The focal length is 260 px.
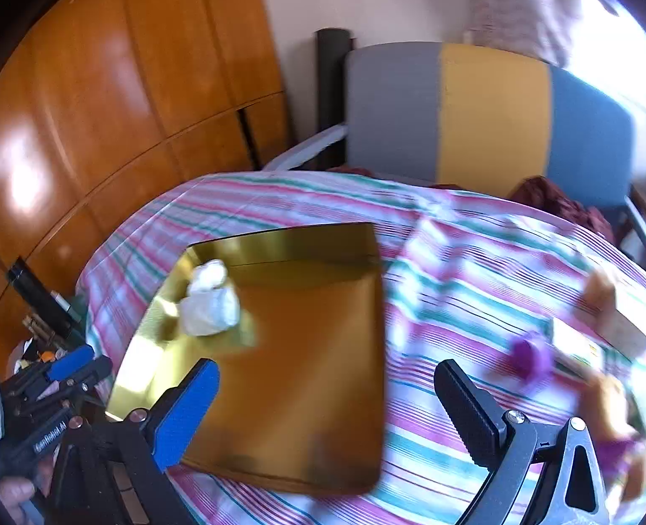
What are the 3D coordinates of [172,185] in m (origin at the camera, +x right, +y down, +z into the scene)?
(-0.601, -0.322, 0.884)

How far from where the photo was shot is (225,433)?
0.635ft

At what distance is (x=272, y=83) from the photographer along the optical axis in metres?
1.131

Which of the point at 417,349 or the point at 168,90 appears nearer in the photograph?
the point at 417,349

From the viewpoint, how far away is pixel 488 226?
329 mm

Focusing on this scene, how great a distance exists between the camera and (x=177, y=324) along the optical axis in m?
0.306

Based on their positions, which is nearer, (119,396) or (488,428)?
(488,428)

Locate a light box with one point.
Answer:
[614,314]

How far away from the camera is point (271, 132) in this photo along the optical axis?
4.021 ft

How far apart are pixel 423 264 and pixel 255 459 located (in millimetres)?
287

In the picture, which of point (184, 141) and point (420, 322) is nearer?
point (420, 322)

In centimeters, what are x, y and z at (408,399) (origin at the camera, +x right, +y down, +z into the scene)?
(7.4, 11.7, 19.3)

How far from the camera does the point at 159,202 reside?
70.5cm

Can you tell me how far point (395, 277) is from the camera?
0.946 feet

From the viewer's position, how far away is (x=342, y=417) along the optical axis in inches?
7.62

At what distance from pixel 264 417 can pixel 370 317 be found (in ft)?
0.484

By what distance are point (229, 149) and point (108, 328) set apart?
3.195 feet

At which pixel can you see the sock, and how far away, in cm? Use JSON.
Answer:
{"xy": [210, 308], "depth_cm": 25.9}

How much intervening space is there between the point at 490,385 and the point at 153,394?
36.6 cm
